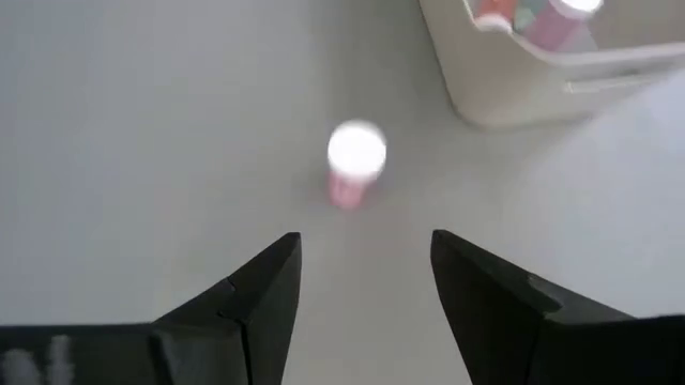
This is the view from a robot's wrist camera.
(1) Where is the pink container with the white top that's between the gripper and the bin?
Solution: It is on the grey surface, outside the bin.
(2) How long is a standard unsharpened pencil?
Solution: It is about 19 centimetres long.
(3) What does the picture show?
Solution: A robot gripper's two black fingers point toward a small pink container with a white top on a grey surface, with a pale bin holding more items nearby.
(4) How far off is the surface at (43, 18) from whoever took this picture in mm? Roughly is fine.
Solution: 231mm.
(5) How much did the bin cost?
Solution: Can't tell from the photo.
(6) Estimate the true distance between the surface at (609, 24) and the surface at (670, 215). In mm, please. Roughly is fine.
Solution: About 138mm.
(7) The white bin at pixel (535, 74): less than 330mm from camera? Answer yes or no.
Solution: Yes
